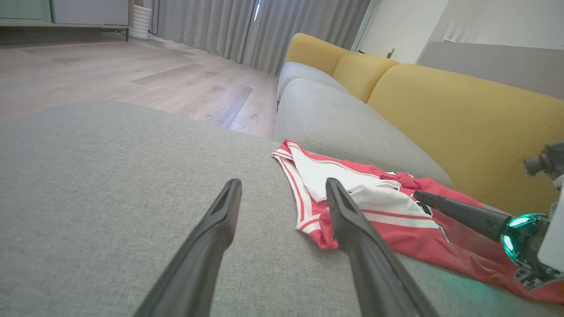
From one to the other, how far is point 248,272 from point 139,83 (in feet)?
5.496

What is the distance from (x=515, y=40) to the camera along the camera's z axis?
3.877ft

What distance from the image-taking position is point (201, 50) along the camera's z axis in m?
3.210

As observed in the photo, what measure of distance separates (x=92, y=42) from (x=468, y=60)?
2904 mm

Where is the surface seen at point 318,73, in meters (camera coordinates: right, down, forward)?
(0.354, -0.928, 2.092)

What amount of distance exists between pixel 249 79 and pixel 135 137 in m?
2.461

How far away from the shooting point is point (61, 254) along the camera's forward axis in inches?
5.40

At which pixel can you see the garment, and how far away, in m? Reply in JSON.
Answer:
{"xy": [388, 220], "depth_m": 0.238}

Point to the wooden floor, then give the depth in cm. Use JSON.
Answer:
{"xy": [131, 75], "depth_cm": 147.7}

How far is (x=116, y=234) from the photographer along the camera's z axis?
160mm

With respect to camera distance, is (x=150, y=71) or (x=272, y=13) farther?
(x=272, y=13)

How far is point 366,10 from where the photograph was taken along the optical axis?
3038 millimetres

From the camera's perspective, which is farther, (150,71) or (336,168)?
(150,71)

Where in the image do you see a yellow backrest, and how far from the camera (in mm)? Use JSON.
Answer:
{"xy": [463, 110], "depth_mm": 792}

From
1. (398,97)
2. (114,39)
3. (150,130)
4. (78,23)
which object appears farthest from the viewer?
(114,39)

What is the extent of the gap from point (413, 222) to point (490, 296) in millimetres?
111

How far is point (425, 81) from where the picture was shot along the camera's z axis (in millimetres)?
1056

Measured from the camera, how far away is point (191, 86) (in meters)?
1.696

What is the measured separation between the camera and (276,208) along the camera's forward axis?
23.5 centimetres

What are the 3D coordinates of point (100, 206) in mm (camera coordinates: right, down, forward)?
(-152, 32, 176)
